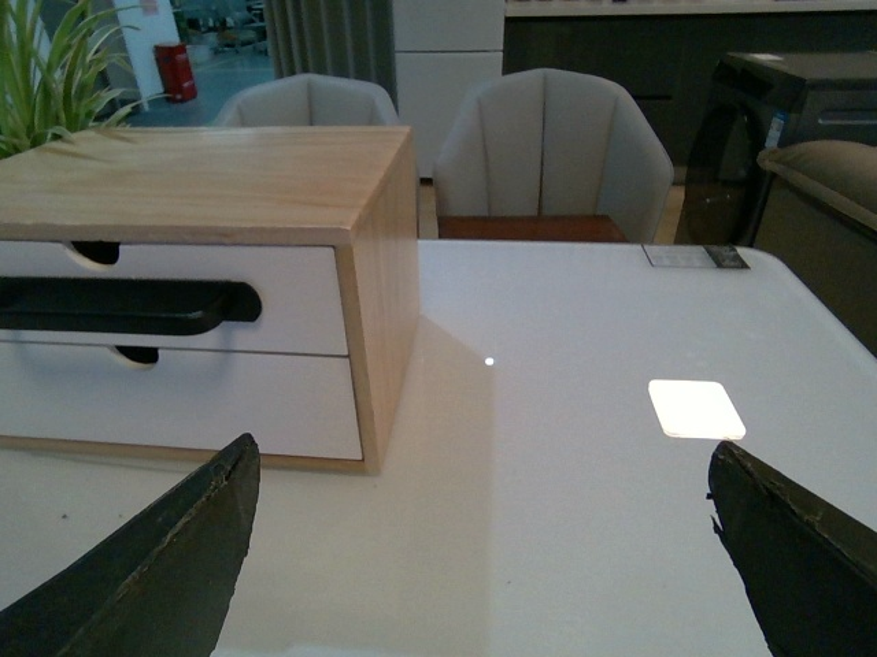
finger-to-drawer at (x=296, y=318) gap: 278 mm.
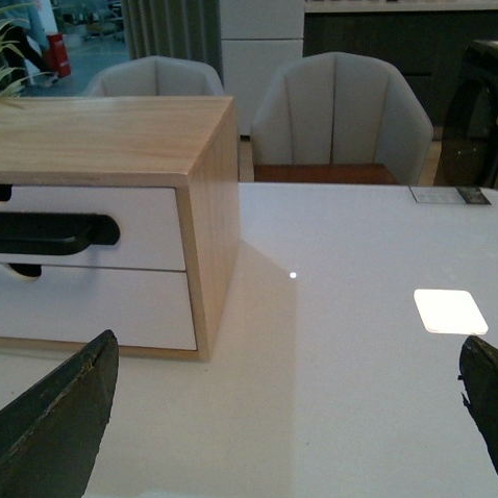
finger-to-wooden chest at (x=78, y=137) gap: 384 mm.
